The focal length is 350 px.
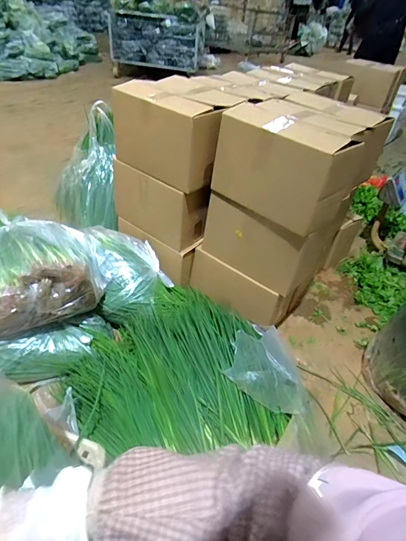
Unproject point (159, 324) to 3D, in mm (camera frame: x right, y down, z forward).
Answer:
(-123, 150, 981)

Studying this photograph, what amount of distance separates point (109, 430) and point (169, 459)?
1.758ft

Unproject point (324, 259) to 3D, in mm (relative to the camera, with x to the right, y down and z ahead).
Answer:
(523, -49, 1502)

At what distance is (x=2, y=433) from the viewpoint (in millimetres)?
477

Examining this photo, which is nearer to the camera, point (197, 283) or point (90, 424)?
point (90, 424)

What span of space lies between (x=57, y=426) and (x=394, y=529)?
71.9cm

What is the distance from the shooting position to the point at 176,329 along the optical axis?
3.108 ft

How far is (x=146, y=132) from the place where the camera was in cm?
103.2

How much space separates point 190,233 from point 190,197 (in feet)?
0.49

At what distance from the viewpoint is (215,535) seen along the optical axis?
10.54 inches

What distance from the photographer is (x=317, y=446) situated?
0.90 metres

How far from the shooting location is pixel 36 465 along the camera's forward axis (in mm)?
430

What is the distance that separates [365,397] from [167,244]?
823 mm

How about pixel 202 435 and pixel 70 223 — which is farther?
pixel 70 223

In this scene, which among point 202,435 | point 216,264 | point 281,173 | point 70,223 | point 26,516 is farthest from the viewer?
point 70,223

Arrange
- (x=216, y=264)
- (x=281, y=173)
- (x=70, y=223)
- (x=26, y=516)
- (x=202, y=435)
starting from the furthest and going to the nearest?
1. (x=70, y=223)
2. (x=216, y=264)
3. (x=281, y=173)
4. (x=202, y=435)
5. (x=26, y=516)

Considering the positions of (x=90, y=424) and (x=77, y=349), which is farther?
(x=77, y=349)

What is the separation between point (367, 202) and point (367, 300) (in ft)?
2.75

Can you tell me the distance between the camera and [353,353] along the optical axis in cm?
123.8

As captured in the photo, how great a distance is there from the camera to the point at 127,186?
1.22 m

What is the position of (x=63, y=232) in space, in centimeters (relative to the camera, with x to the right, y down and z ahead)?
(-43.2, -11.8, 108.1)

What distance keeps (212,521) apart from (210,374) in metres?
0.57

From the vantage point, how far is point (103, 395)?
801 mm
